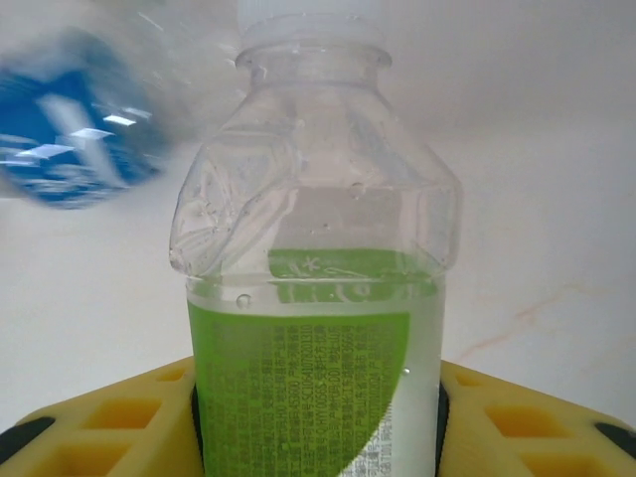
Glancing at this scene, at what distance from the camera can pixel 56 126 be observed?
0.144 metres

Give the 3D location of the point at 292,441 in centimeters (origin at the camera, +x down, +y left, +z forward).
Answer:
(3.2, 0.4, 6.2)

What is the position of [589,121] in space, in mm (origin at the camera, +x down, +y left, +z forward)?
(-62, -146, 206)

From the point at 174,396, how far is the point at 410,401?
1.66 inches

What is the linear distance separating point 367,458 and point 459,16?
218mm

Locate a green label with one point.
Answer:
(318, 329)

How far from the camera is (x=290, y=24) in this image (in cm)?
20.0

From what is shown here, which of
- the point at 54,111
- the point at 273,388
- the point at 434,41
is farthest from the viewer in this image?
the point at 434,41

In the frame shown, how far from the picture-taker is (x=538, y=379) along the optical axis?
0.690ft

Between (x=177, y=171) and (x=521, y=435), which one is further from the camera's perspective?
(x=177, y=171)

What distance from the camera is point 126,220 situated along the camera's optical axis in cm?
20.5

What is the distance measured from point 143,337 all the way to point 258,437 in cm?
16.8

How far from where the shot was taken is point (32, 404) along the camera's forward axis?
207 millimetres

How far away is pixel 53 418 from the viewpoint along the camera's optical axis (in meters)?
0.063

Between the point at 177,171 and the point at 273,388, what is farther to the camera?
the point at 177,171

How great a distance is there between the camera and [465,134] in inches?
8.09

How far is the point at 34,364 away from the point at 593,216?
31.0 cm

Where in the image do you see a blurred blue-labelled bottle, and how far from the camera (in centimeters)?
(70,139), 14.7 centimeters

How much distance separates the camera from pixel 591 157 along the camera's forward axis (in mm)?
207
